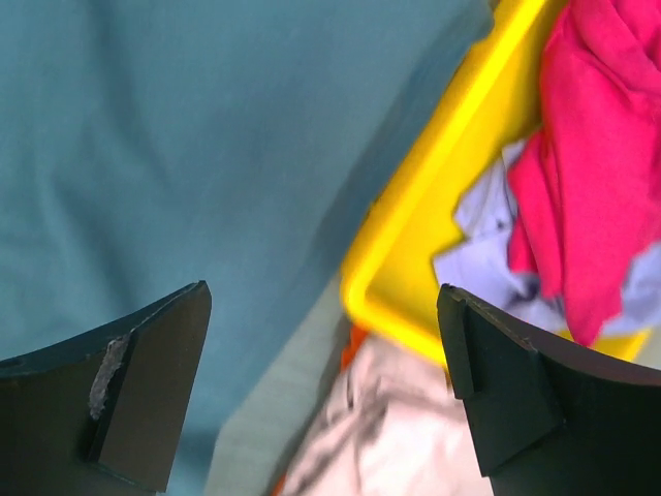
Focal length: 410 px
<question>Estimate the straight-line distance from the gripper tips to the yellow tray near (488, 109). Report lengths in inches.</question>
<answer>8.8 inches</answer>
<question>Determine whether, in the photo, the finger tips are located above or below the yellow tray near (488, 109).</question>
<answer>below</answer>
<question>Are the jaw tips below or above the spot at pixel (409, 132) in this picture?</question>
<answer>below</answer>
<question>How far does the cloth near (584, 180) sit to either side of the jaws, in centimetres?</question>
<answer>right 16.7 centimetres</answer>
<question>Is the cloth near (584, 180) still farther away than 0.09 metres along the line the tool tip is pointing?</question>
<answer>yes</answer>
